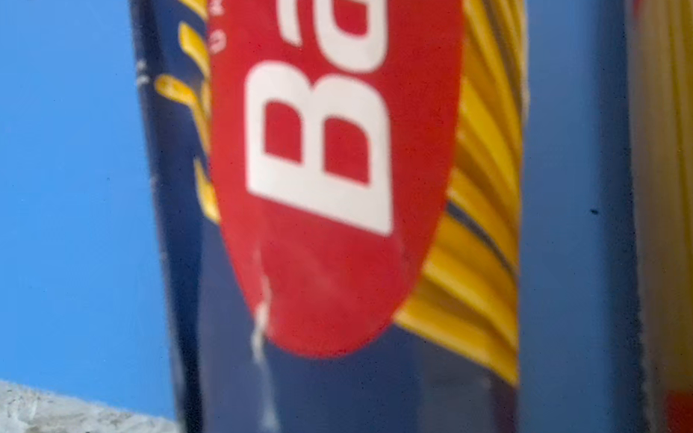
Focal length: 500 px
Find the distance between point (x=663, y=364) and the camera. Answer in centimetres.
10.3 cm
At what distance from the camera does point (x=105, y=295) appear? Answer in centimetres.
12.7 cm
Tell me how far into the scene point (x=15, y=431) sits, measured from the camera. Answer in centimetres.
26.4 cm
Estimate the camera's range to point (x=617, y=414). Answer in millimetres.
113 mm
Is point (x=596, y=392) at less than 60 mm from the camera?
no
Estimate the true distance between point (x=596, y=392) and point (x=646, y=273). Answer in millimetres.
26 mm
